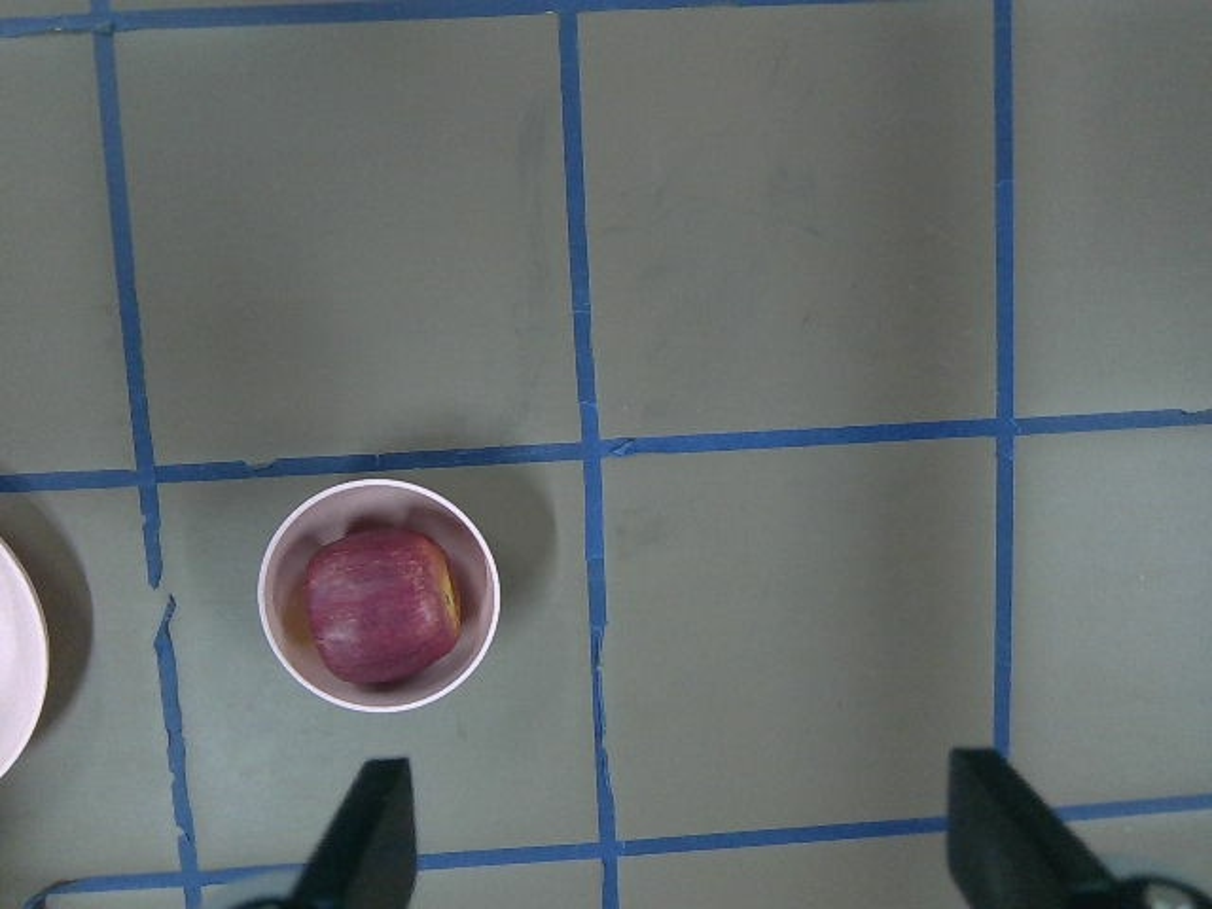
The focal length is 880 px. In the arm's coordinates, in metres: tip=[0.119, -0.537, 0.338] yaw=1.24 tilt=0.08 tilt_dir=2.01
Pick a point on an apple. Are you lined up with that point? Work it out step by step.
Apple: at (381, 597)
Spot straight below the gripper: (604, 529)
Error right in the picture ≈ -0.113 m
Error up in the picture ≈ -0.023 m
Picture right, in the arm's axes = (cos(yaw), sin(yaw)) = (cos(1.24), sin(1.24)) = (0.325, 0.946)
Picture up, in the arm's axes = (-sin(yaw), cos(yaw)) = (-0.946, 0.325)
Move = error right * picture right + error up * picture up = -0.113 * (0.325, 0.946) + (-0.023) * (-0.946, 0.325) = (-0.015, -0.114) m
New position = tip + move = (0.119, -0.537) + (-0.015, -0.114) = (0.104, -0.651) m
Distance to move = sqrt((-0.015)^2 + (-0.114)^2) = 0.115 m
Lined up (within 0.02 m)? 0.115 >= 0.02, so no
